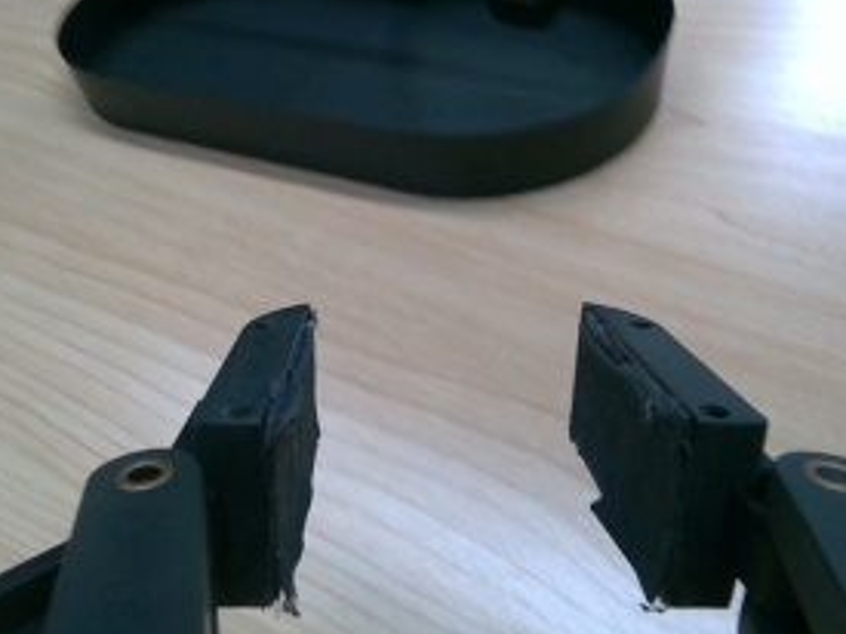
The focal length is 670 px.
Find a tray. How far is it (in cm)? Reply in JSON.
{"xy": [247, 44], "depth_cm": 34.9}
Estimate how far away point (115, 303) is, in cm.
24.2
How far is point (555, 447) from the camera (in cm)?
18.3
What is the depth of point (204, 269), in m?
0.25
